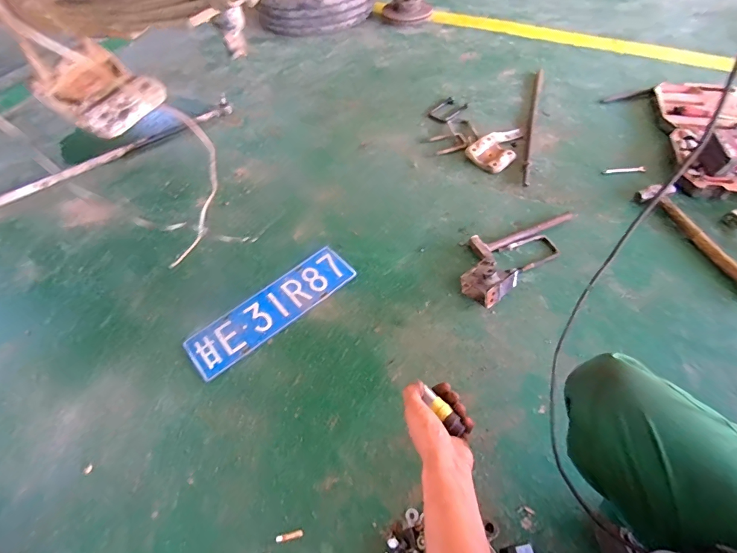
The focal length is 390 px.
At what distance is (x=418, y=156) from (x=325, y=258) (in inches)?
20.84

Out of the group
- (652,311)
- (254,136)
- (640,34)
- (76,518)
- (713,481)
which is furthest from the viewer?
(640,34)

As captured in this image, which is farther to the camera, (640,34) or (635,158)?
(640,34)

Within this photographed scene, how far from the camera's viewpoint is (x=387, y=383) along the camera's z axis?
83.7 centimetres

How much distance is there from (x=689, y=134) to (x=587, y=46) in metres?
0.67

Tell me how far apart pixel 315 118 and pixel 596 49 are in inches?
46.37

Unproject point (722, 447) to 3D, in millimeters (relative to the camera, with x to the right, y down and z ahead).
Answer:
(397, 190, 420)

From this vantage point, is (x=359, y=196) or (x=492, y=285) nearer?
(x=492, y=285)

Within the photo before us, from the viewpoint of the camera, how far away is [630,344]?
0.84 m

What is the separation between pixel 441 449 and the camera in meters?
0.45

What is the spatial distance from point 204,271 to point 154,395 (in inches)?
12.79

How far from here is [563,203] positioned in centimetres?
109.9

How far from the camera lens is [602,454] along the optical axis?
0.47m

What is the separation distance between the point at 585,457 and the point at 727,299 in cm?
70.6

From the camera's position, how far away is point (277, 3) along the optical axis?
176.0cm

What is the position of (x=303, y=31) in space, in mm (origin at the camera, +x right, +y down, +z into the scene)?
(-296, -1118, 1760)

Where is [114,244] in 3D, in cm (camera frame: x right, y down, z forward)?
(-70.9, -9.1, 111.4)

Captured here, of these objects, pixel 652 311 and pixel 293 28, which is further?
pixel 293 28

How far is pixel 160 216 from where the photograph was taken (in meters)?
1.19

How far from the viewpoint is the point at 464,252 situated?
3.423ft

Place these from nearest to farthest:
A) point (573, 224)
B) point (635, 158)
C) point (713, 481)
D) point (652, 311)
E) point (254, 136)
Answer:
point (713, 481) → point (652, 311) → point (573, 224) → point (635, 158) → point (254, 136)

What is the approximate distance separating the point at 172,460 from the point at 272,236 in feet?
1.93

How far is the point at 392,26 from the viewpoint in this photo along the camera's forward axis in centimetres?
179.6
